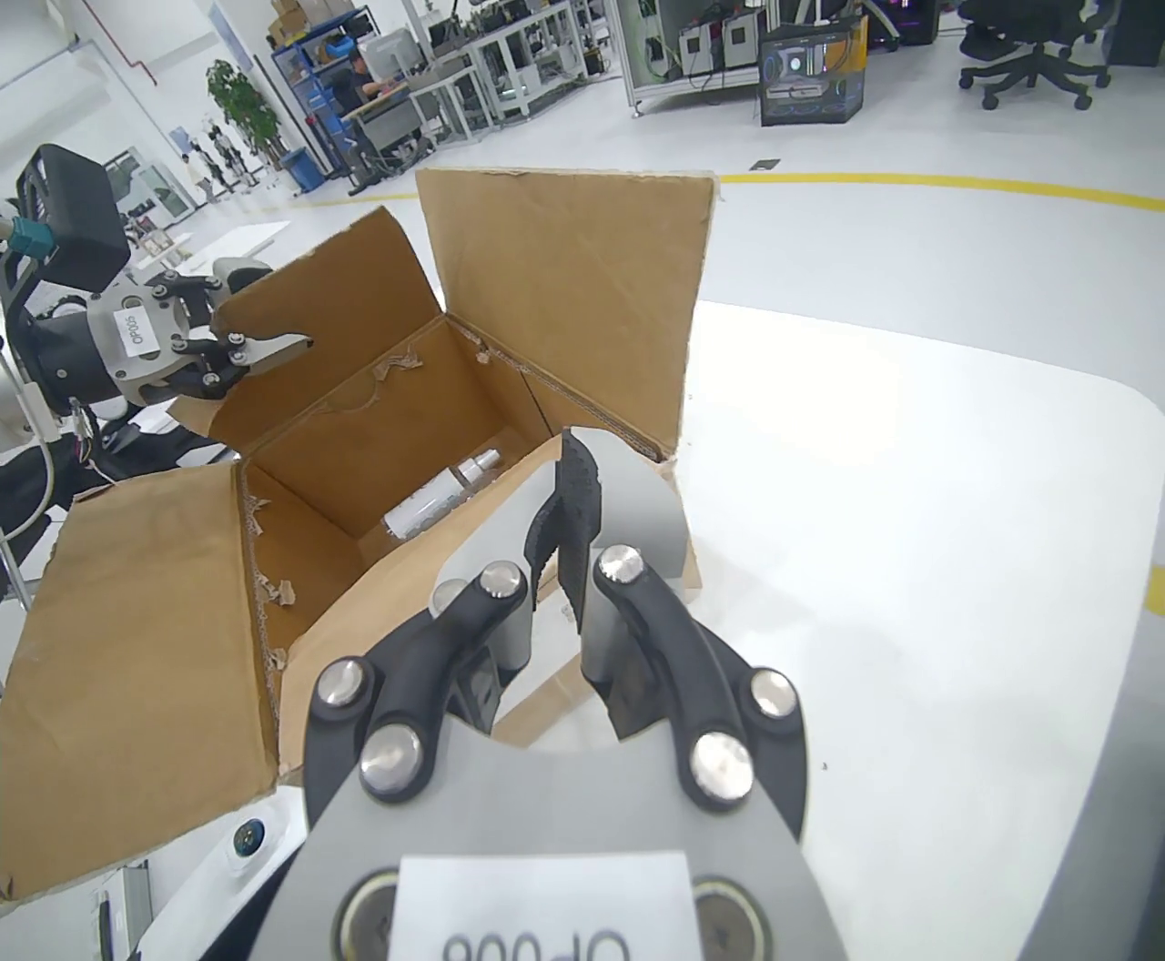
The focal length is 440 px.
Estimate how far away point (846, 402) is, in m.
0.388
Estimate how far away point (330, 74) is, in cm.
435.3
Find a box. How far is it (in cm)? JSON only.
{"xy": [811, 68], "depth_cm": 193.5}
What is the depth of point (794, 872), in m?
0.047
